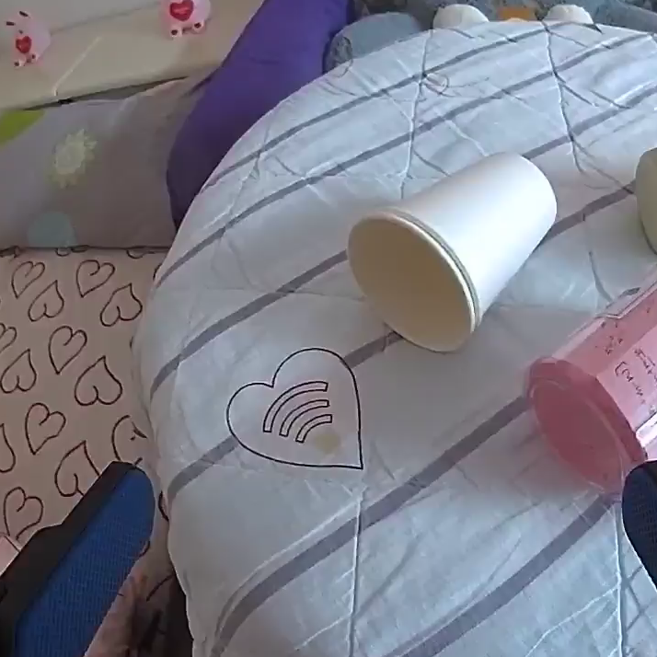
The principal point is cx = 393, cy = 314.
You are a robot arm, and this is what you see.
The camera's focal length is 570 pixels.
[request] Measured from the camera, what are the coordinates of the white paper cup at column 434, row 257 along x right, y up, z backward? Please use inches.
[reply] (0.8, 0.7, -9.1)
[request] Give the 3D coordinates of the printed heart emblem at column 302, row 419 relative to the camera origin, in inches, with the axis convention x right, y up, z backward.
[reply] (-1.5, -2.1, -10.1)
